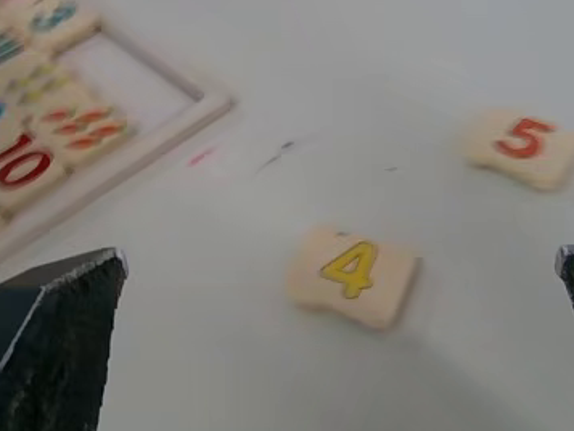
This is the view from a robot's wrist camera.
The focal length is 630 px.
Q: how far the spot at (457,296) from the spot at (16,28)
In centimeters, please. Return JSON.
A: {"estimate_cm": 22.8}
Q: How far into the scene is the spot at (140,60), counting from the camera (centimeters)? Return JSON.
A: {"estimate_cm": 26.2}
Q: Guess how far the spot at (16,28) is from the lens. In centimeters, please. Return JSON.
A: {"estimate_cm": 28.3}
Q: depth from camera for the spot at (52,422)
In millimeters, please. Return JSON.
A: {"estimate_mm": 70}
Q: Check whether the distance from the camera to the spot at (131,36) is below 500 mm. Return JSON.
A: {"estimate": true}
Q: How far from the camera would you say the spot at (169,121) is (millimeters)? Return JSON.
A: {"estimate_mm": 237}
